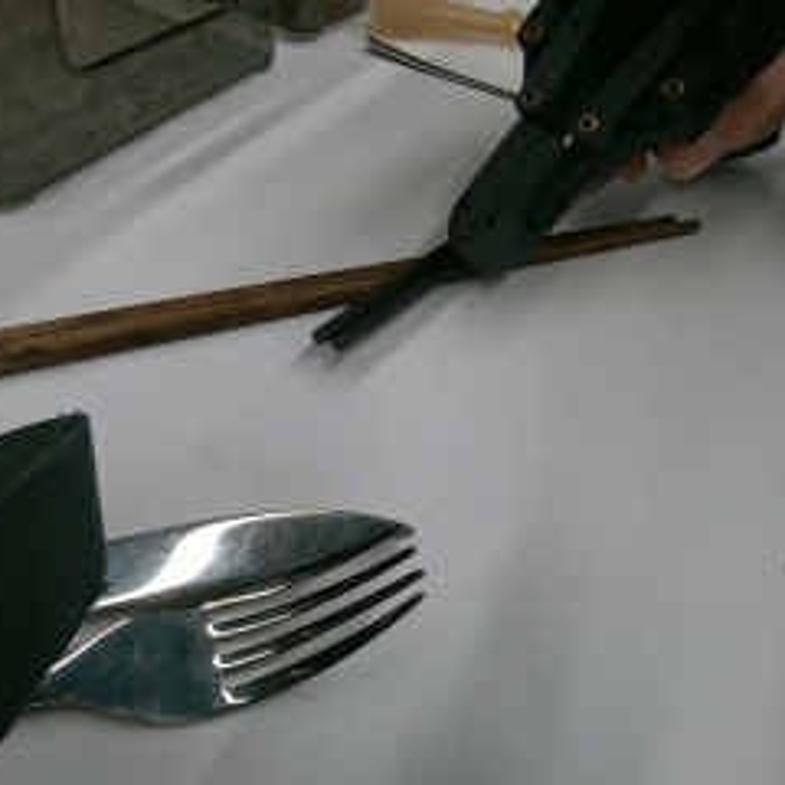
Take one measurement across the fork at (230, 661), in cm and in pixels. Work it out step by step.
True size ≈ 2.1 cm
Edges: (215, 598), (241, 703)
Size in pixels = √((241 − 215)² + (703 − 598)²) = 108 px
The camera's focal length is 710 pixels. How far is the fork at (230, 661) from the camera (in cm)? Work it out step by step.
Depth = focal length × true size / size in pixels = 710 × 2.1 / 108 = 13.8 cm
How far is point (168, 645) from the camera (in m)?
0.135
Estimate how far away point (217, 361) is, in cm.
18.9
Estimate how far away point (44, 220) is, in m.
0.217
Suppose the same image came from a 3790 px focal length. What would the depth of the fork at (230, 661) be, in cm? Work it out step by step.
Depth = focal length × true size / size in pixels = 3790 × 2.1 / 108 = 73.7 cm
